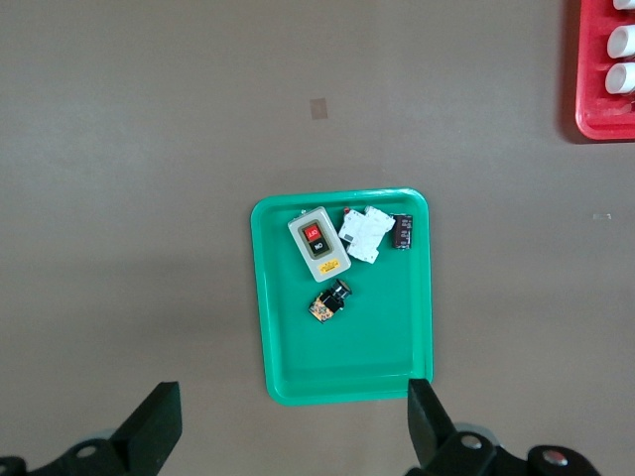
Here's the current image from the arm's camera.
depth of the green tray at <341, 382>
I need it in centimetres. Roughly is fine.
Looks like 63 centimetres.

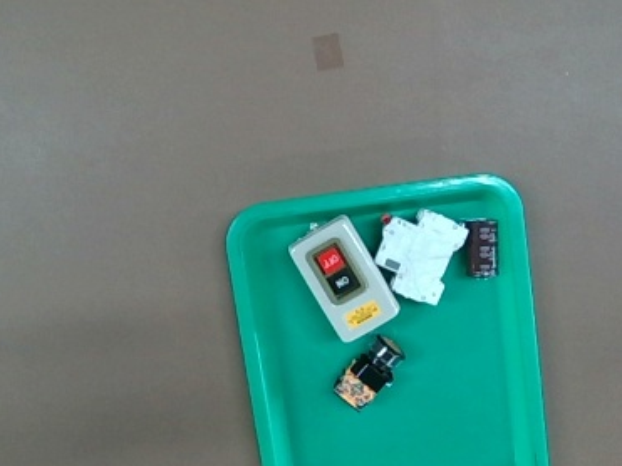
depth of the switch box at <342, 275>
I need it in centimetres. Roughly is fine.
Looks like 55 centimetres.

